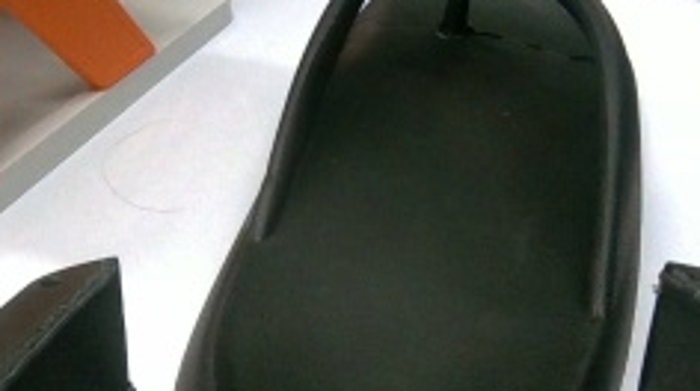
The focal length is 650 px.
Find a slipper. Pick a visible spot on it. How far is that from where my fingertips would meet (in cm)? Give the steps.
Where the fingertips would meet: at (370, 303), depth ≈ 11.2 cm
Slipper: at (404, 359), depth ≈ 13.7 cm
Ahead = object depth - fingertip depth = 13.7 - 11.2 = 2.5 cm
Right of the fingertips ≈ 0.9 cm
Down from the fingertips ≈ 1.3 cm
Total distance = √(ahead² + right² + down²) = √(2.5² + 0.9² + 1.3²) = 3.0 cm
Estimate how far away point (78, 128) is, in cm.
23.3
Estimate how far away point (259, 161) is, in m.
0.229
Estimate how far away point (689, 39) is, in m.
0.308
